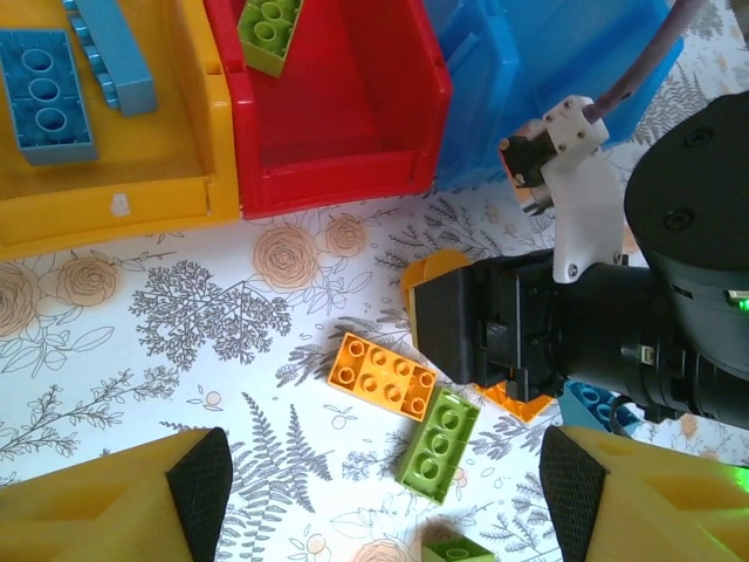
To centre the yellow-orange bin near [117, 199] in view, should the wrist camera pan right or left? left
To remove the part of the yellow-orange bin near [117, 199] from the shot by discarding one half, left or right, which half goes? left
